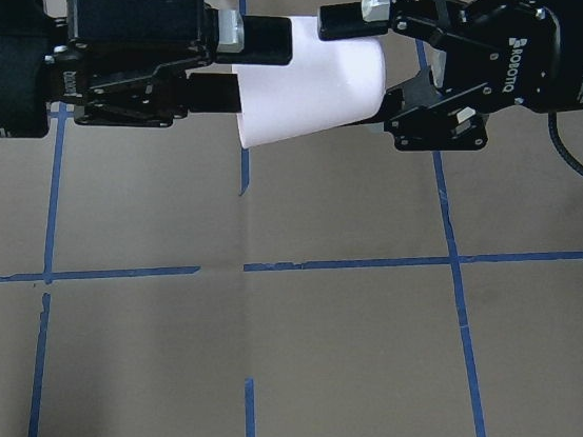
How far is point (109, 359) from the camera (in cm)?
84.4
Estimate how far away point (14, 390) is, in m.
0.837
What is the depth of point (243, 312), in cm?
86.3
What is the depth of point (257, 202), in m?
0.916
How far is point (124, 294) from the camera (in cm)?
87.5
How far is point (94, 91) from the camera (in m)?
0.361
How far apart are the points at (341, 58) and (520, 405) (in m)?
0.532
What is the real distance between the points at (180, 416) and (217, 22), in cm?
54.5
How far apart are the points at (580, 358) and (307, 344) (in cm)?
30.1
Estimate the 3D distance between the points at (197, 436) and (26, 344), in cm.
23.2
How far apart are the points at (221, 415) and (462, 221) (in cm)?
37.6
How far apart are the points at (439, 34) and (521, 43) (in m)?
0.051
